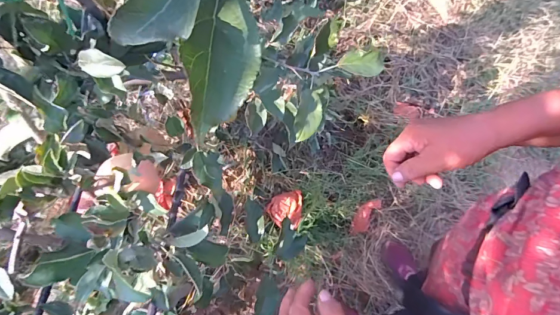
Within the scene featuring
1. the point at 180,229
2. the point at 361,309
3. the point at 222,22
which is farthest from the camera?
the point at 361,309

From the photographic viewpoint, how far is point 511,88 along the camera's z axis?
1.29 metres

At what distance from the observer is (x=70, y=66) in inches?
15.31

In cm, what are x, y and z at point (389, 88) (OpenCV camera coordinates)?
(45.4, -28.4, 136.8)

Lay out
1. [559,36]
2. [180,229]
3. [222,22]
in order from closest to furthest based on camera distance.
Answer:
1. [222,22]
2. [180,229]
3. [559,36]

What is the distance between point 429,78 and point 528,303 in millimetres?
1284

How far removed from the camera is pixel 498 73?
50.36 inches

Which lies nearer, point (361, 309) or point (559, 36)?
point (361, 309)

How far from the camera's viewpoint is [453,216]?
46.35 inches

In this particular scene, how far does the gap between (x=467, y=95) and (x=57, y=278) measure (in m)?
1.45

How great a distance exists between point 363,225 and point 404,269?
204 mm

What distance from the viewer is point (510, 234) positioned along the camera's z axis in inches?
12.08

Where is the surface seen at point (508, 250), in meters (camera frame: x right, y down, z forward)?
(0.209, 0.085, 0.304)

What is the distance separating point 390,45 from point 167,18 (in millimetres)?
1424

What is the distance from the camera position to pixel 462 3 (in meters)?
1.46

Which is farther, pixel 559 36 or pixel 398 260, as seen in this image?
pixel 559 36

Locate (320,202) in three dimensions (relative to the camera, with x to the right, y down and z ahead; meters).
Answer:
(0.139, 0.153, 1.138)

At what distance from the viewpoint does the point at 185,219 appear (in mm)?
411

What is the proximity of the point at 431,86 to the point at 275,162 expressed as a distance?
2.468ft

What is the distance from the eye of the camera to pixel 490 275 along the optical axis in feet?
0.98

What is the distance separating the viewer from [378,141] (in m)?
1.23

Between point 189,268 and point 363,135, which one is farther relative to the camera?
point 363,135

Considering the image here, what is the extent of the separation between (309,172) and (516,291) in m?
0.89
